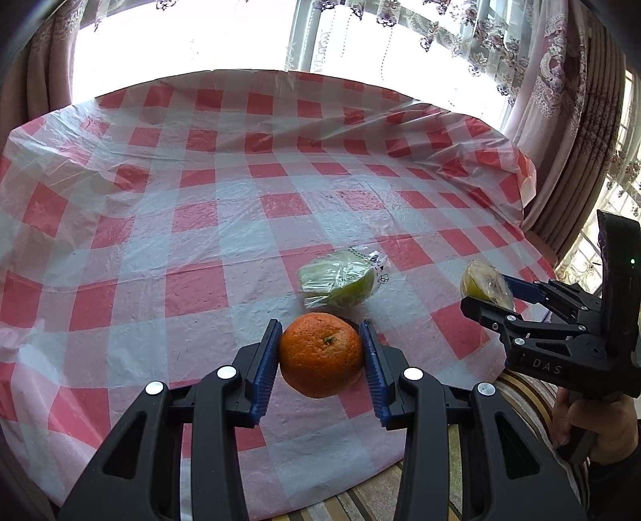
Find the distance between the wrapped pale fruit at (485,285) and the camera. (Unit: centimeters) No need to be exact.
17
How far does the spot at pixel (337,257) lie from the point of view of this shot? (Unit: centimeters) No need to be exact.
20
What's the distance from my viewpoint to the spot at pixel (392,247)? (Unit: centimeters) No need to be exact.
28
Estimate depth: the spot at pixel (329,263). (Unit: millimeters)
194
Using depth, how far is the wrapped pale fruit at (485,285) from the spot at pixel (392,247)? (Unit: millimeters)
128
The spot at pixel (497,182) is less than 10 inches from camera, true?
no
